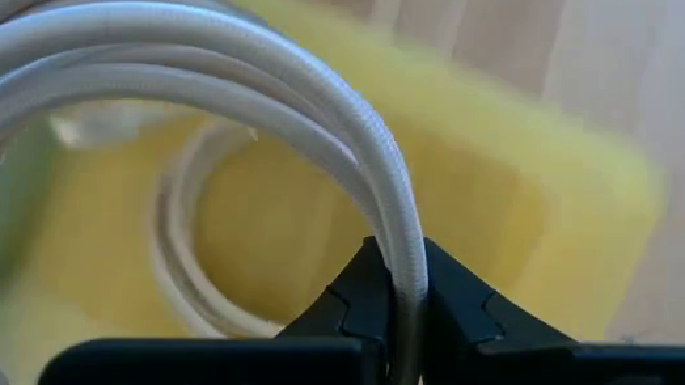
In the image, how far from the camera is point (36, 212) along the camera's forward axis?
9.42 inches

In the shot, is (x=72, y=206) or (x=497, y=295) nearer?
(x=497, y=295)

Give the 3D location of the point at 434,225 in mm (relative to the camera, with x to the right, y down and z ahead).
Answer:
(47, 17, 216)

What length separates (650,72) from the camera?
0.683 ft

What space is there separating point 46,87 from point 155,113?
0.483ft

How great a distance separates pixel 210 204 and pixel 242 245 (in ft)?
0.093

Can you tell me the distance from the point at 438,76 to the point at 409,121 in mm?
28

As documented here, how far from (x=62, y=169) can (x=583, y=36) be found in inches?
11.42

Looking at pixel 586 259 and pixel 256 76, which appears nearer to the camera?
pixel 256 76

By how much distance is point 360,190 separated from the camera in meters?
0.089

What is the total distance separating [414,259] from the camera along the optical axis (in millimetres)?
82

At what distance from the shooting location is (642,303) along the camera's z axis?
0.667 feet

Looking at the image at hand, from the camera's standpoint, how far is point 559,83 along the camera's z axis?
21.3 centimetres

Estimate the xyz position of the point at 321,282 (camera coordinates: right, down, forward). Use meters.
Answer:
(-0.011, 0.046, 0.221)

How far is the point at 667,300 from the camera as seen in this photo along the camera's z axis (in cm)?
20.2

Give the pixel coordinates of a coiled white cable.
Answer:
[197, 88]

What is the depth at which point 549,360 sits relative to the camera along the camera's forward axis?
38mm

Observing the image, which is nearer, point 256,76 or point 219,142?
point 256,76
